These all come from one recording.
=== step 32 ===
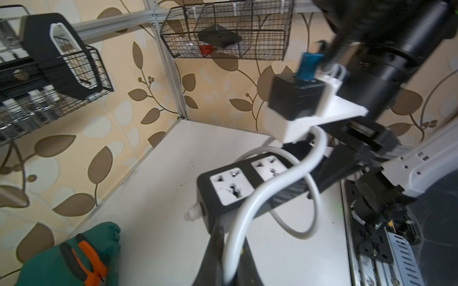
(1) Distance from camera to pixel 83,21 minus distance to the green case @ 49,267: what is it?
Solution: Pixel 83,21 sits 0.070 m further back.
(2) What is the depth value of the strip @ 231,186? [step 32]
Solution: Estimated at 0.157 m.
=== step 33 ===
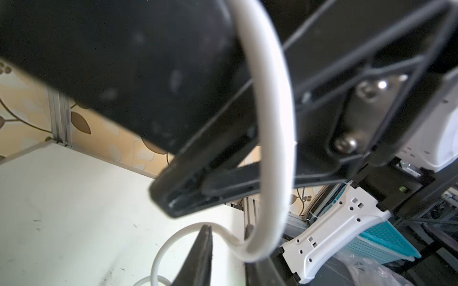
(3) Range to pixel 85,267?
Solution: 0.320 m from the camera.
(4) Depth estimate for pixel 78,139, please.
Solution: About 0.612 m from the camera.
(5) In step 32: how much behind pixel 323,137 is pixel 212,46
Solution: Roughly 0.402 m farther from the camera.
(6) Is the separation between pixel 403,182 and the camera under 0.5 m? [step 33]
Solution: yes
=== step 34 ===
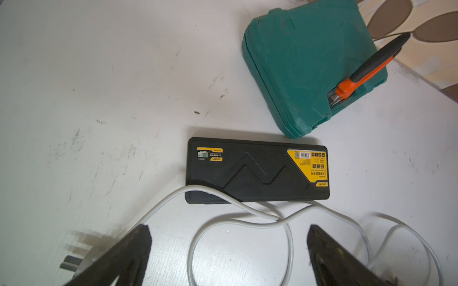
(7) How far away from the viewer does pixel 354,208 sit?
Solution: That's 0.320 m.
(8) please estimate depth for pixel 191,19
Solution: Close to 0.273 m.
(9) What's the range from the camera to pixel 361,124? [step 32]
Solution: 0.153 m, roughly.
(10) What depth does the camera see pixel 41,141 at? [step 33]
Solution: Its depth is about 0.531 m.
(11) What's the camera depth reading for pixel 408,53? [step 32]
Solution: Around 0.140 m.
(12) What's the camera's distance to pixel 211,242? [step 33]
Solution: Somewhere near 0.090 m.
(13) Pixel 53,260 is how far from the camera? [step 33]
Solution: Maybe 0.313 m.
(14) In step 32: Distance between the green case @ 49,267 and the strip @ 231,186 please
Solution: Looks like 0.495 m.
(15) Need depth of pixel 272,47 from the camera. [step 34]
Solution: Its depth is about 0.242 m.
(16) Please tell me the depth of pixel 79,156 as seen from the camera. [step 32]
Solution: About 0.468 m from the camera.
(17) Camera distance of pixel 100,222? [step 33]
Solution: 0.397 m from the camera.
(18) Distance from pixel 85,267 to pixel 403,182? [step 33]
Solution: Approximately 0.589 m.
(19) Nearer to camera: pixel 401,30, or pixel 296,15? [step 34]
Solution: Pixel 296,15 is closest.
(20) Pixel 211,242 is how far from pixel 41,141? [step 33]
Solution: It comes to 0.758 m.
